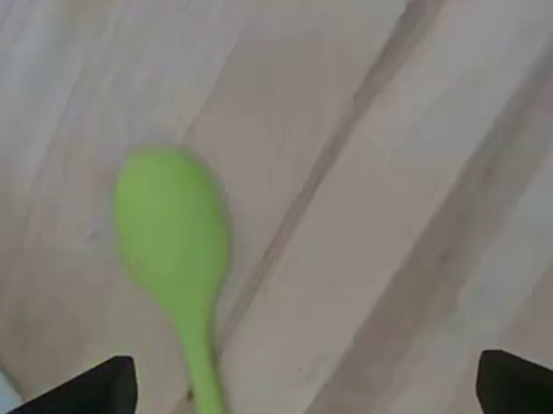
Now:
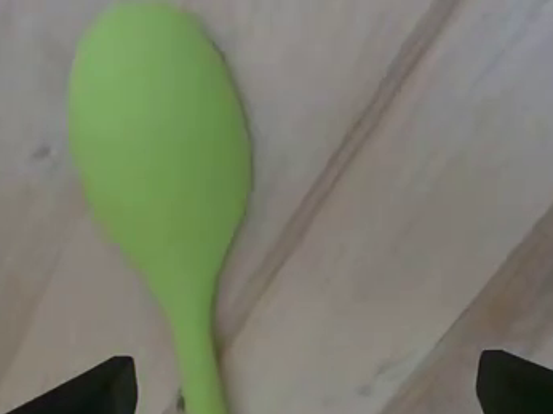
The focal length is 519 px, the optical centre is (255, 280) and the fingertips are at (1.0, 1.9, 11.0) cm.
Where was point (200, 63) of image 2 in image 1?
[195, 178]
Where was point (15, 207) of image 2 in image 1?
[75, 271]
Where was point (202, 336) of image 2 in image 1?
[203, 348]
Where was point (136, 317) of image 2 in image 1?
[156, 337]
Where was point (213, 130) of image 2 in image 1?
[206, 216]
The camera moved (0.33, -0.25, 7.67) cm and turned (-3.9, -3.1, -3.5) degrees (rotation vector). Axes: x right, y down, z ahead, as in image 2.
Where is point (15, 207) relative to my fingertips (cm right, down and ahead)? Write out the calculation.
Same point in image 1: (75, 271)
Lens distortion: small
Without the rotation = (75, 271) rotated by (3.9, 3.1, 3.5) degrees = (107, 226)
Parallax in x = 107 - 15 = 92 px
Pixels from centre = 107 - 255 = -148 px
Depth = (focal length * move right - pixels from centre * move ahead) / parallax = (519 * 0.33 - (-148) * 7.67) / 92 = (171.27 - (-1135.16)) / 92 = 1306.43 / 92 = 14.2 cm
Right of the camera = (x - centre x) * depth / focal length = (15 - 255) * 14.2 / 519 = -6.6 cm
Down from the camera = (y - centre y) * depth / focal length = (207 - 280) * 14.2 / 519 = -2.0 cm
From the fingertips = (right, down, depth) - fingertips = (-6.6, -2.0, 14.2) - (1.0, 1.9, 11.0) = (-7.6, -3.9, 3.2) cm
Between the fingers? no
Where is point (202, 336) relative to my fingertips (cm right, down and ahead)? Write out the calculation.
Same point in image 1: (203, 348)
Lens distortion: small
Without the rotation = (203, 348) rotated by (3.9, 3.1, 3.5) degrees = (229, 310)
Parallax in x = 229 - 202 = 27 px
Pixels from centre = 229 - 255 = -26 px
Depth = (focal length * move right - pixels from centre * move ahead) / parallax = (519 * 0.33 - (-26) * 7.67) / 27 = (171.27 - (-199.42)) / 27 = 370.69 / 27 = 13.7 cm
Right of the camera = (x - centre x) * depth / focal length = (202 - 255) * 13.7 / 519 = -1.4 cm
Down from the camera = (y - centre y) * depth / focal length = (336 - 280) * 13.7 / 519 = 1.5 cm
From the fingertips = (right, down, depth) - fingertips = (-1.4, 1.5, 13.7) - (1.0, 1.9, 11.0) = (-2.4, -0.4, 2.7) cm
Between the fingers? no
